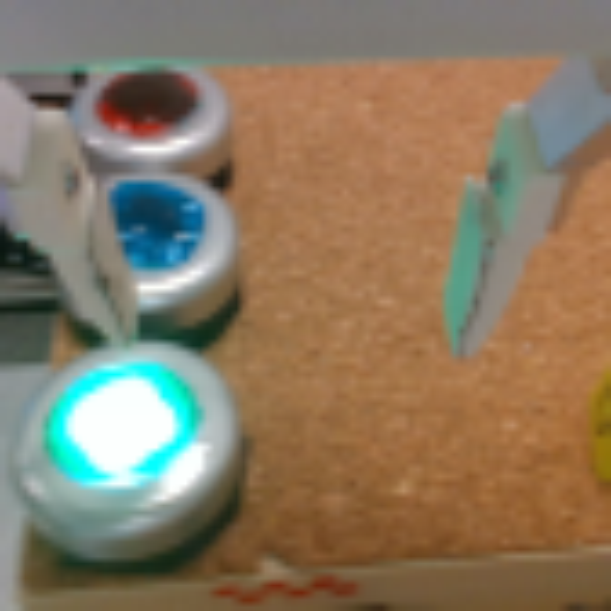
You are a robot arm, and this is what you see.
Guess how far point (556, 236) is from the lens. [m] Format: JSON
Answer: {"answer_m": 0.336}
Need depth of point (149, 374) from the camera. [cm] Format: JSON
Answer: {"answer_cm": 24.2}
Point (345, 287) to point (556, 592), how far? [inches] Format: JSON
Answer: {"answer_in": 5.4}
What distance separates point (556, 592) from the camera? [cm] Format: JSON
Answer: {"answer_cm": 27.0}
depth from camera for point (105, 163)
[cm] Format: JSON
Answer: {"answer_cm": 31.1}
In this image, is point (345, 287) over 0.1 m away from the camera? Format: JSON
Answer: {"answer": true}
